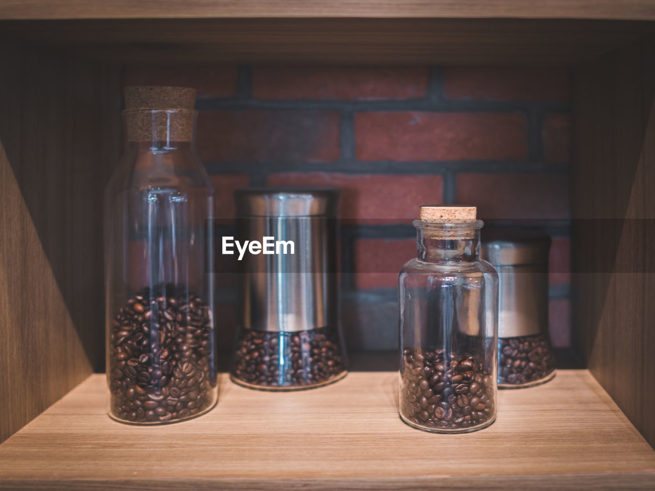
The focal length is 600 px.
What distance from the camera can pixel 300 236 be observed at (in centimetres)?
73

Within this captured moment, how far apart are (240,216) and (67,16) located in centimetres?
30

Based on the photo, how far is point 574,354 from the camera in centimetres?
88

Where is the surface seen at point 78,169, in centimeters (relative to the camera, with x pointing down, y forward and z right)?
(-10, 74, -31)

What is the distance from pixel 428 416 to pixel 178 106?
42 centimetres

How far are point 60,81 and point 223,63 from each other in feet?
0.70

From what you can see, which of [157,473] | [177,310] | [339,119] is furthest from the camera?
[339,119]

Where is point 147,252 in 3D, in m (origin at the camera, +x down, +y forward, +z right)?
(0.01, 0.65, -0.20)

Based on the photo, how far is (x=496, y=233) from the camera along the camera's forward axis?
0.75m

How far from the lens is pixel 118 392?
0.65m

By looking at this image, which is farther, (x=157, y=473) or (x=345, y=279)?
(x=345, y=279)

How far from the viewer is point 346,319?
2.99 feet

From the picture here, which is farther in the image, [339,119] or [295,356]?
[339,119]

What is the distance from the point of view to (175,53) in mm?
719

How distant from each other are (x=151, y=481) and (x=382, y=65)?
0.62 m

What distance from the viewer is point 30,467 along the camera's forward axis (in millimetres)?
542

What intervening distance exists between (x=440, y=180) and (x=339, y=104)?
188 mm

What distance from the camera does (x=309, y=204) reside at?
724mm

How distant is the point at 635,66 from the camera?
62 centimetres

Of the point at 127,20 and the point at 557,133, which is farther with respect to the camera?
the point at 557,133

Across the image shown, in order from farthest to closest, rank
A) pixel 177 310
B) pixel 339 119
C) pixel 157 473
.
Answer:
pixel 339 119, pixel 177 310, pixel 157 473

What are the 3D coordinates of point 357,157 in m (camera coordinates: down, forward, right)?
(-0.13, 0.89, 0.04)

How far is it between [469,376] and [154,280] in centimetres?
35
